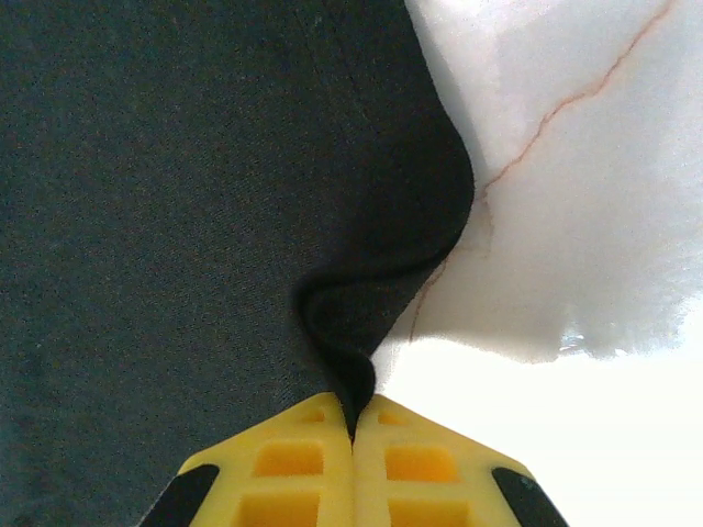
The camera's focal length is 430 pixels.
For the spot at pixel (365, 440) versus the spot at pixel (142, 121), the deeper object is the spot at pixel (142, 121).
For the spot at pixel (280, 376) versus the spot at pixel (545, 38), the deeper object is the spot at pixel (280, 376).
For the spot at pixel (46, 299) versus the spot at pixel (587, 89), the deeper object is the spot at pixel (46, 299).
